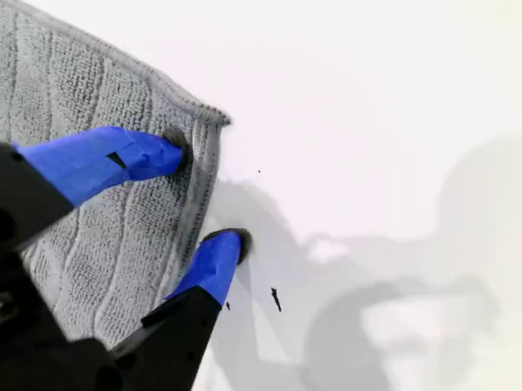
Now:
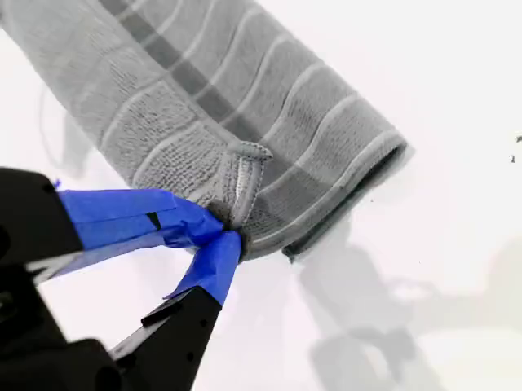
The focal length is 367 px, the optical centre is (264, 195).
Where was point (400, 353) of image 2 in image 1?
out of view
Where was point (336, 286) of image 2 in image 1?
out of view
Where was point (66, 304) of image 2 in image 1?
out of view
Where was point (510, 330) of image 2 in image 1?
out of view
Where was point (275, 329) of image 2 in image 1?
out of view
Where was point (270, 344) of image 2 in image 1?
out of view
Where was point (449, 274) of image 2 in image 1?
out of view
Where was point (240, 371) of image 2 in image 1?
out of view
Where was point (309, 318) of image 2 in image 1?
out of view
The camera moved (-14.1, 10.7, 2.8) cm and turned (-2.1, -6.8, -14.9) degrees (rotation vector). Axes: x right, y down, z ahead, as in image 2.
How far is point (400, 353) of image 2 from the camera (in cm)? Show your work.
Same point in image 1: out of view, so can't triangulate
Depth by eye ≈ 17.3 cm
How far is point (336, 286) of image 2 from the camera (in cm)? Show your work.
Same point in image 1: out of view, so can't triangulate
Depth by eye ≈ 18.6 cm
